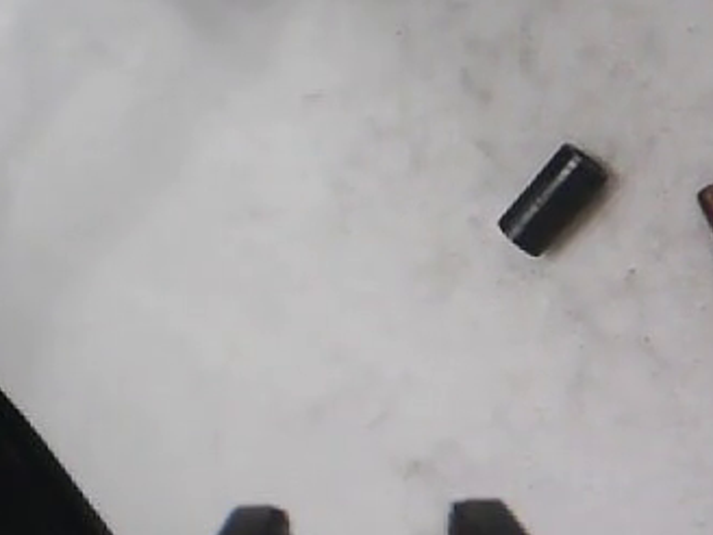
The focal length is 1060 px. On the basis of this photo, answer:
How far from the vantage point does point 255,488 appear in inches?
16.05

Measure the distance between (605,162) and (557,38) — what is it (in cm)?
4.4

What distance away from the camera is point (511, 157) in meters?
0.356

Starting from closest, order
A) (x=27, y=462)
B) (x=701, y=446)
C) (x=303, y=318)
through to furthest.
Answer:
1. (x=701, y=446)
2. (x=303, y=318)
3. (x=27, y=462)

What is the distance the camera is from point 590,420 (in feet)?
1.123

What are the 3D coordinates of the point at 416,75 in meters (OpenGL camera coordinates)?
(0.021, 0.068, -0.374)

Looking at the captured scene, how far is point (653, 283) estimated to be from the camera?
33.3 cm

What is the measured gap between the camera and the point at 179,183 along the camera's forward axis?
1.399 ft

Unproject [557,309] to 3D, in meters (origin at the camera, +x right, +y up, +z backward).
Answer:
(0.066, -0.014, -0.348)

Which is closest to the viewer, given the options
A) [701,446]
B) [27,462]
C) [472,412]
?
[701,446]

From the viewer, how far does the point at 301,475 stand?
39.7 cm

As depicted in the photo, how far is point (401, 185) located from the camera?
377mm

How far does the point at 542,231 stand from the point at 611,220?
23mm

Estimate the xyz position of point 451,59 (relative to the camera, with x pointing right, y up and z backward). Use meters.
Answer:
(0.033, 0.072, -0.368)

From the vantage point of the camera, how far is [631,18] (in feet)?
1.105

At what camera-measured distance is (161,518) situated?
0.430 metres

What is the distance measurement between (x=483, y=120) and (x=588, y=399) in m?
0.099

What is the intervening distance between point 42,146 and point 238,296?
0.401 feet

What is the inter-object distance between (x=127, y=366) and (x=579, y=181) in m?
0.209

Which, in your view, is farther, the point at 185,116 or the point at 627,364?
the point at 185,116

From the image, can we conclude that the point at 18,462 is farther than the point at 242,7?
Yes

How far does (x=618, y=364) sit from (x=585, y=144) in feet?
0.234
